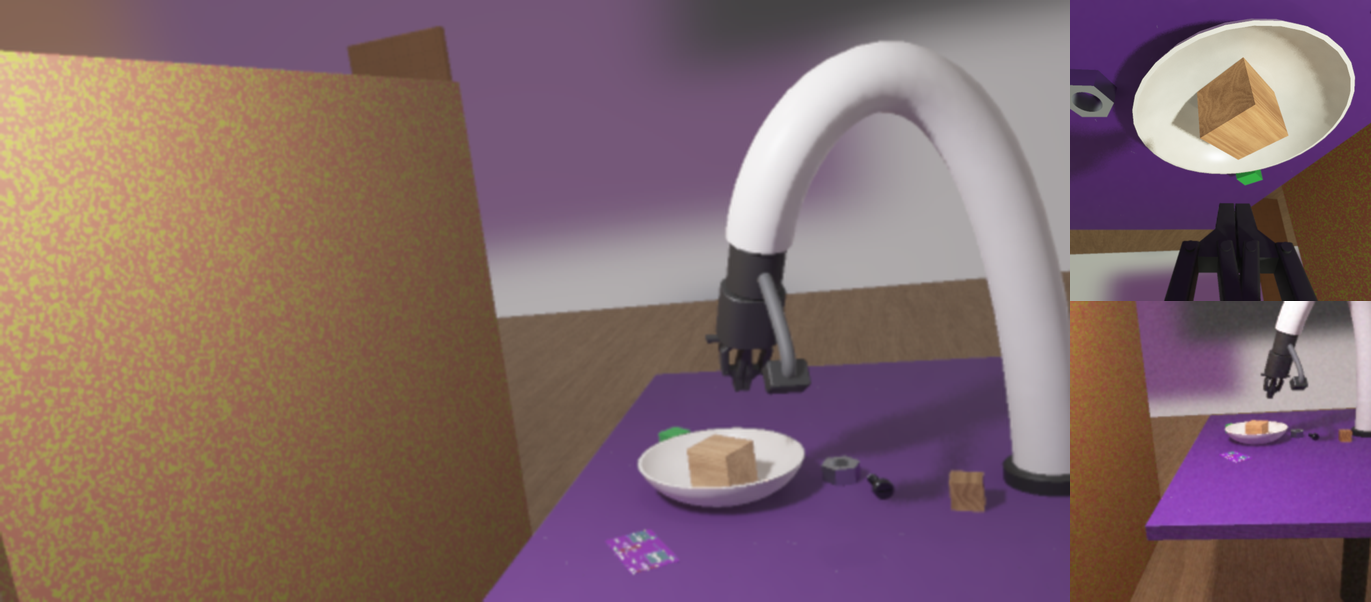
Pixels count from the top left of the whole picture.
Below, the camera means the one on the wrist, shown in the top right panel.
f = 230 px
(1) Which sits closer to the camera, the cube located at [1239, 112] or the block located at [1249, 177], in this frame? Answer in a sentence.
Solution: The nearer one is the cube.
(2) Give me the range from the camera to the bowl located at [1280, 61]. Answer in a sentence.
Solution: The camera is 0.204 metres from the bowl located at [1280, 61].
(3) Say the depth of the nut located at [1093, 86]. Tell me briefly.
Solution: Close to 0.188 metres.
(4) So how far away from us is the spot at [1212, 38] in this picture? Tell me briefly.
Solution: Roughly 0.166 metres.
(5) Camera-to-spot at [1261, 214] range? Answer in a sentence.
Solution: It's roughly 2.269 metres from the lens.
